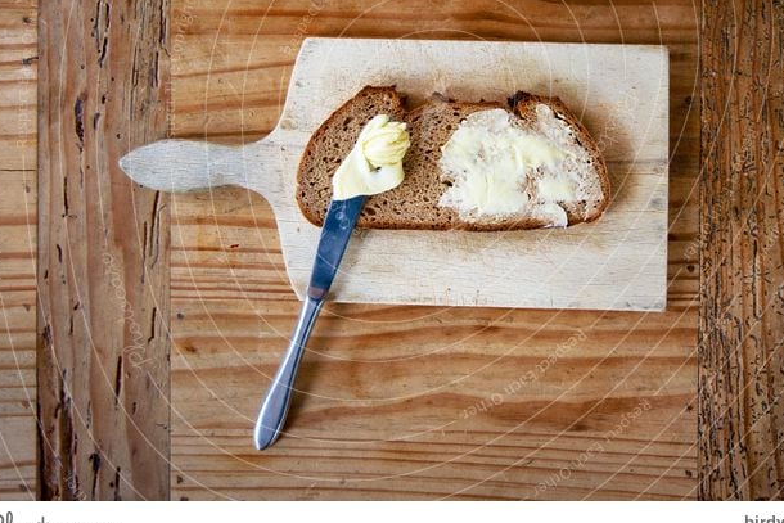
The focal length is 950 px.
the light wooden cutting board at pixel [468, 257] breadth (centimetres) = 15.9
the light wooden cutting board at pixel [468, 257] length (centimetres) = 32.7
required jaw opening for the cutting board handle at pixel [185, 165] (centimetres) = 3.2
